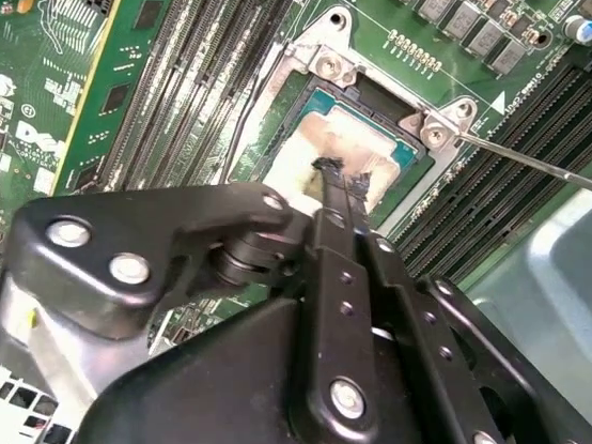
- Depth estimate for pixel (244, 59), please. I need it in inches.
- about 5.7 inches
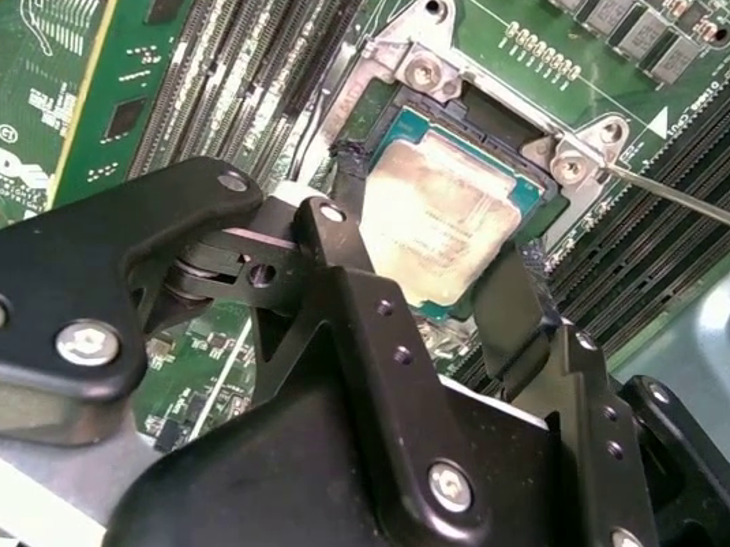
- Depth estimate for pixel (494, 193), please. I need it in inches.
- about 5.6 inches
